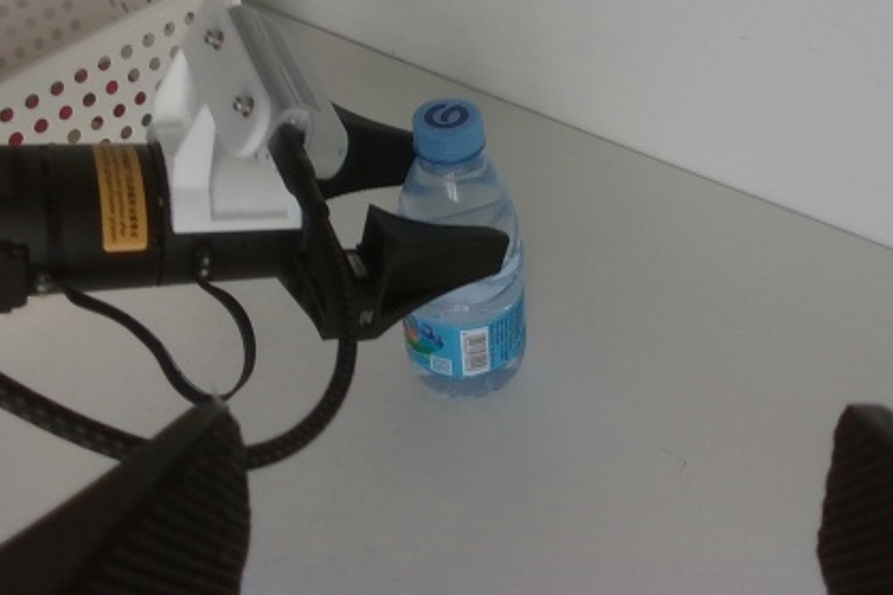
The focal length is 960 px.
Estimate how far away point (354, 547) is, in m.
0.446
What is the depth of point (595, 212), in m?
0.624
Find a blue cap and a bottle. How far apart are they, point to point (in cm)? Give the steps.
Blue cap: pixel (448, 118), depth ≈ 42.3 cm
Bottle: pixel (467, 329), depth ≈ 46.6 cm
Gap in the image plane ≈ 9.8 cm
Depth gap = 46.6 - 42.3 = 4.3 cm
Total distance = √(gap in the image plane² + depth gap²) = √(9.8² + 4.3²) = 10.7 cm
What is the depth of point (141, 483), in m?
0.093
